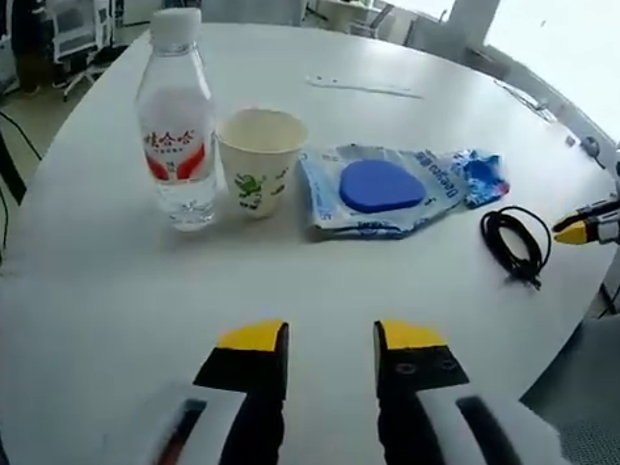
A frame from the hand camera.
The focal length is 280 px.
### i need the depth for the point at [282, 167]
Maybe 207mm.

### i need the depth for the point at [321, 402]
Maybe 164mm.

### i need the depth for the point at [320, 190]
Maybe 270mm.

